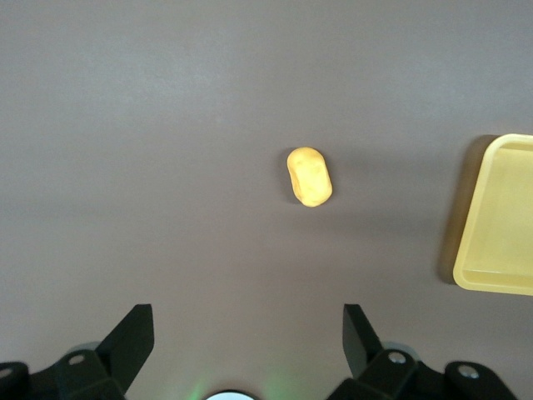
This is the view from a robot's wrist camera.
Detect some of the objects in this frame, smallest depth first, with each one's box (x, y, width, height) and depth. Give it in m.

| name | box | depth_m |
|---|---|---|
| yellow potato | [287, 148, 45, 59] | 0.462 |
| yellow plastic tray | [453, 134, 80, 161] | 0.543 |

